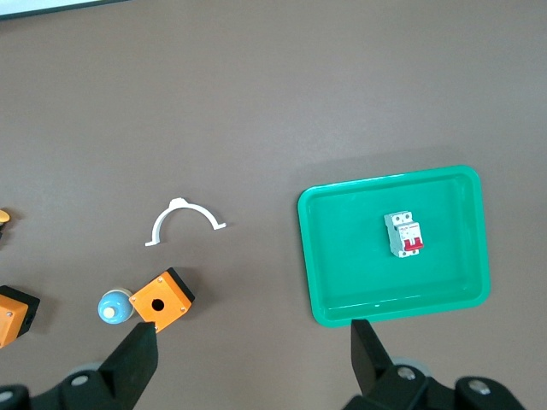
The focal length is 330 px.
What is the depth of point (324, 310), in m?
0.620
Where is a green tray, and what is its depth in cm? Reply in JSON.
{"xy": [357, 281], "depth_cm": 63.0}
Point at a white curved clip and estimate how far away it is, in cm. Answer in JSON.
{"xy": [179, 202], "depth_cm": 60.2}
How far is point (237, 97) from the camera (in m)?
0.604
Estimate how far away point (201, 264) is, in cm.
62.6
